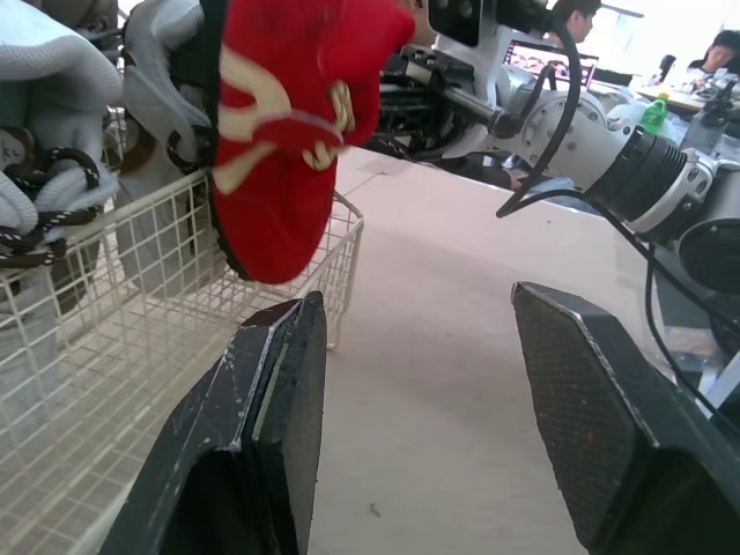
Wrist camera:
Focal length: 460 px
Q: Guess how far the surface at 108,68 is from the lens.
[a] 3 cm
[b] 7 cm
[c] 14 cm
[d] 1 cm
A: [c]
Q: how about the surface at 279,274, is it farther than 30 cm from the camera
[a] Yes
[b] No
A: [b]
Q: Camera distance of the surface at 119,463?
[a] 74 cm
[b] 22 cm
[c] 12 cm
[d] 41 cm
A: [b]
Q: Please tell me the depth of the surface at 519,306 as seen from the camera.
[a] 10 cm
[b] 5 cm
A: [a]
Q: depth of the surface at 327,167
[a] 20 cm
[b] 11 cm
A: [a]
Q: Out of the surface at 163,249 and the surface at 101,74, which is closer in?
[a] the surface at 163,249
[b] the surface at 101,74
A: [b]
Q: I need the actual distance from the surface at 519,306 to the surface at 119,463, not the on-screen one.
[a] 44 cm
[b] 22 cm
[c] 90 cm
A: [b]
